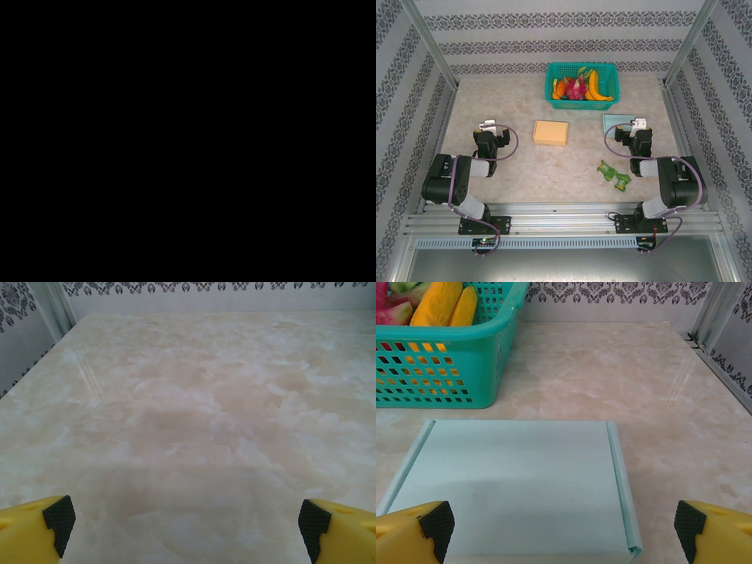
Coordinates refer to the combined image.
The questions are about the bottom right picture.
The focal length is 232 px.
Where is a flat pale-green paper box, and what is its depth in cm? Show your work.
Position in the image: (517, 482)
Opposite edges: (386, 491), (630, 491)
Apparent span = 630 − 386 = 244 px
Actual span ≈ 15.4 cm
Distance from the camera = focal length × actual span ÷ apparent span = 232 × 15.4 ÷ 244 = 14.6 cm
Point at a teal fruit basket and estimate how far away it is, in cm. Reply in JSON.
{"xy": [447, 364], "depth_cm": 19.5}
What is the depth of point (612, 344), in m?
0.372
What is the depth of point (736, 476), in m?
0.206
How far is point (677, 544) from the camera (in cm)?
16.5
